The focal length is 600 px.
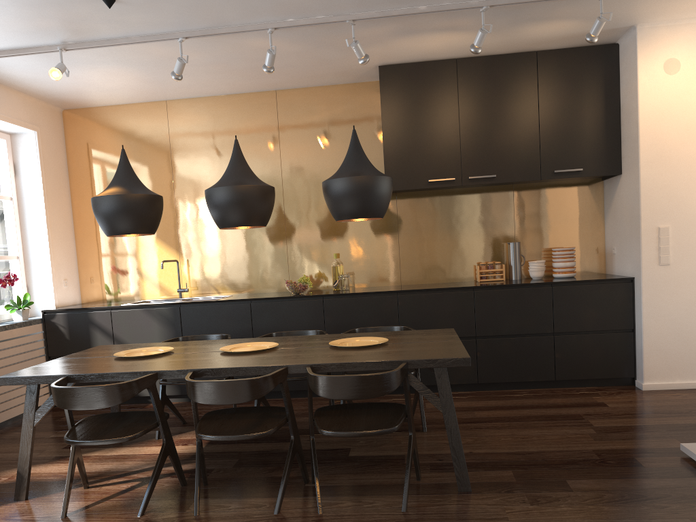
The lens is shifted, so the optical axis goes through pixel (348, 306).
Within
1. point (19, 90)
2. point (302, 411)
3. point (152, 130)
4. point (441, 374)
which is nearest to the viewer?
point (441, 374)

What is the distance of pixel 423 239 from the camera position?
5.65m

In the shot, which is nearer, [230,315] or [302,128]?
[230,315]

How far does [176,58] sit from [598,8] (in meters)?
3.08

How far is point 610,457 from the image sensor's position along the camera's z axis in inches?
132

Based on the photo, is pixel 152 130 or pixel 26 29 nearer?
pixel 26 29

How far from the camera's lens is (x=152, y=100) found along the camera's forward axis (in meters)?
5.73

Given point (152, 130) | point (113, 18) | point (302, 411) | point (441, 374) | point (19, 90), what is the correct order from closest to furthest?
1. point (441, 374)
2. point (113, 18)
3. point (302, 411)
4. point (19, 90)
5. point (152, 130)

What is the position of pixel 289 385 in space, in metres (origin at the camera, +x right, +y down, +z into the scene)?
(-0.50, 0.69, 5.18)

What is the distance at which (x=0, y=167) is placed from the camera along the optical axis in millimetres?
24670

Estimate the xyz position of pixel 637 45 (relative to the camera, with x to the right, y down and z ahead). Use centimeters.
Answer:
(218, -196, 452)

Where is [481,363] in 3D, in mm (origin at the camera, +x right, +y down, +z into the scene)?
(1111, 475, 5001)

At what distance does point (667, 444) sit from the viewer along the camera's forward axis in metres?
3.50

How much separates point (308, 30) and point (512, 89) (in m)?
1.83

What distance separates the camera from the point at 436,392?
5.10 m

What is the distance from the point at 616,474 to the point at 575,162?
2.84 m

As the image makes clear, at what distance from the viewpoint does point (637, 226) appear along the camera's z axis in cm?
469

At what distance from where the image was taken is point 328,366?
3.02 metres

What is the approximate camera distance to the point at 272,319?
5.14m

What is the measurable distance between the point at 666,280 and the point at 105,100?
5.14 meters

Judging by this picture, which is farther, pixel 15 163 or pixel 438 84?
pixel 15 163

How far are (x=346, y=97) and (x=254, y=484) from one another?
3.75 meters

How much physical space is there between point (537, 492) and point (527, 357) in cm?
215
